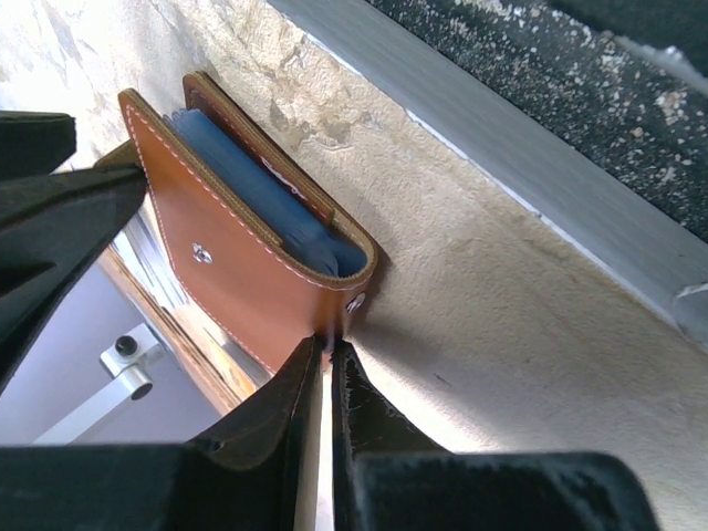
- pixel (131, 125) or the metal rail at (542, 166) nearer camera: The metal rail at (542, 166).
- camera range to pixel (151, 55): 14.7 centimetres.
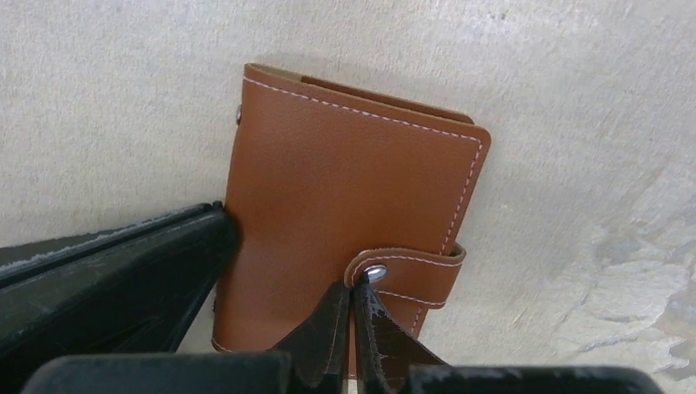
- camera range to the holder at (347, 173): 14.3 centimetres.
